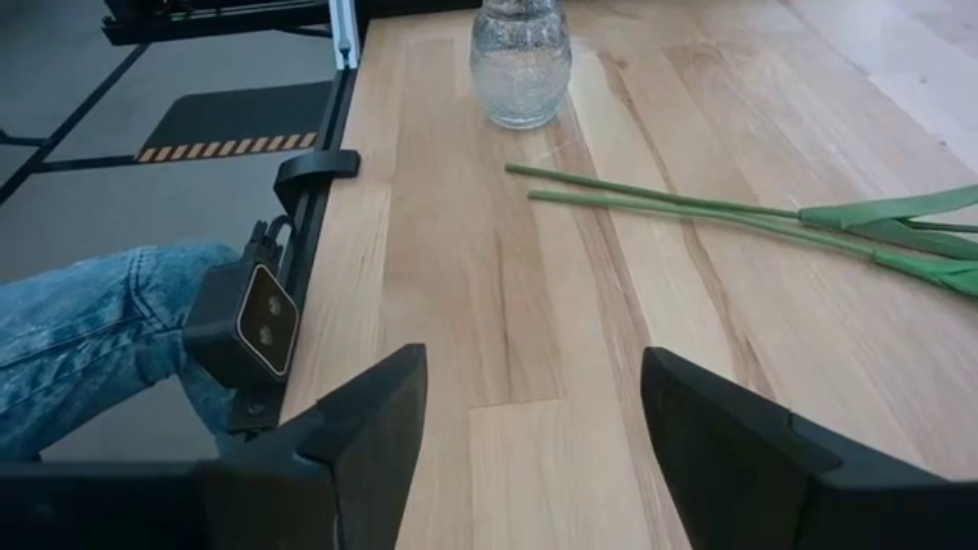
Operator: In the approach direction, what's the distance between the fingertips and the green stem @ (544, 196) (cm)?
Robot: About 23cm along the axis.
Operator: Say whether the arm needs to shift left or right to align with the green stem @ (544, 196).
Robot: Hmm, right.
